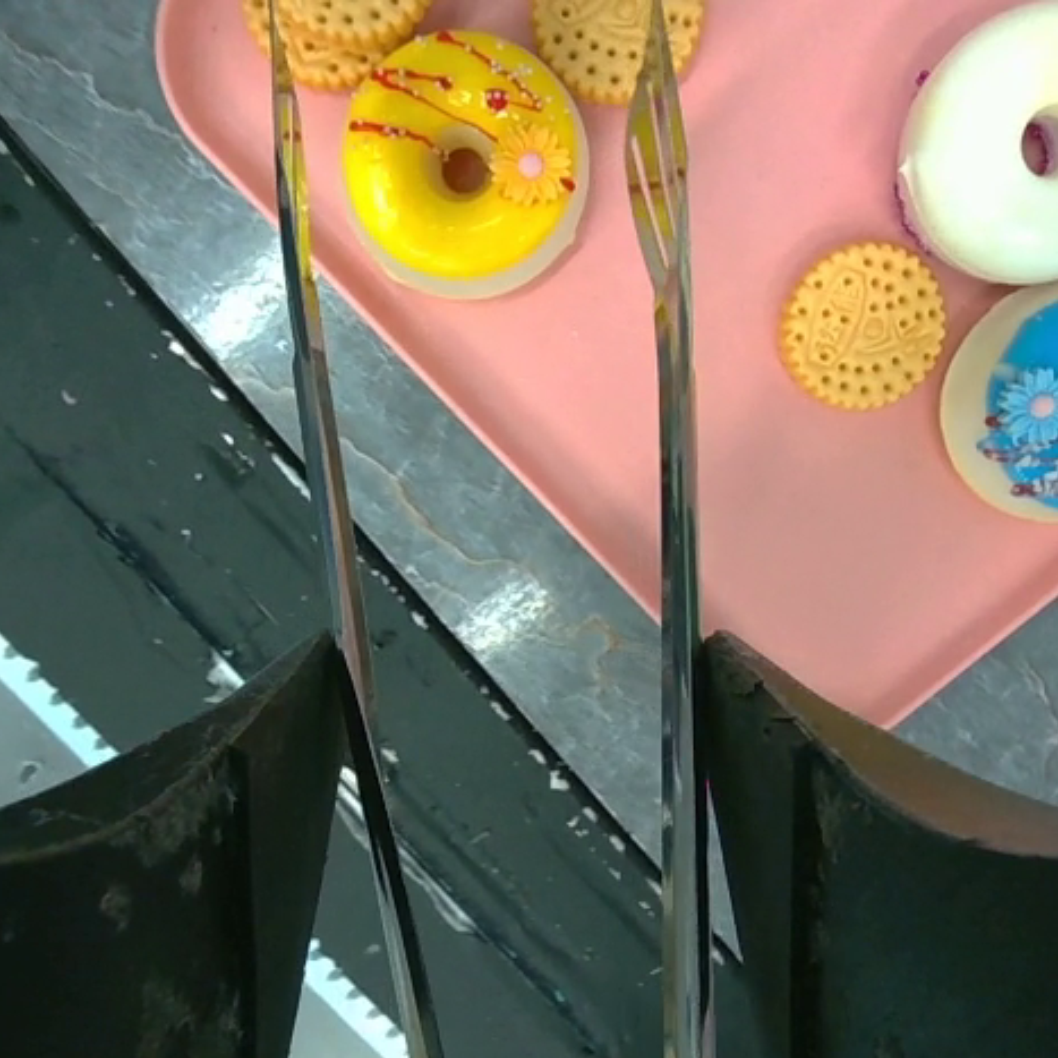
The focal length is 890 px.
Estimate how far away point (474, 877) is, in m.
0.32
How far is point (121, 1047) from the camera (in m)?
0.07
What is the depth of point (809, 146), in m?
0.25
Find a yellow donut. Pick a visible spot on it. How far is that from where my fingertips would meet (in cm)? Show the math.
Where the fingertips would meet: pixel (520, 652), depth ~ 14.9 cm
Yellow donut: pixel (463, 157), depth ~ 24.6 cm
Forward = object depth - fingertip depth = 24.6 - 14.9 = 9.7 cm
Right of the fingertips ~ -1.7 cm
Down from the fingertips ~ -12.6 cm
Straight-line distance = sqrt(forward**2 + right**2 + down**2) = sqrt(9.7**2 + (-1.7)**2 + (-12.6)**2) = 16.0 cm
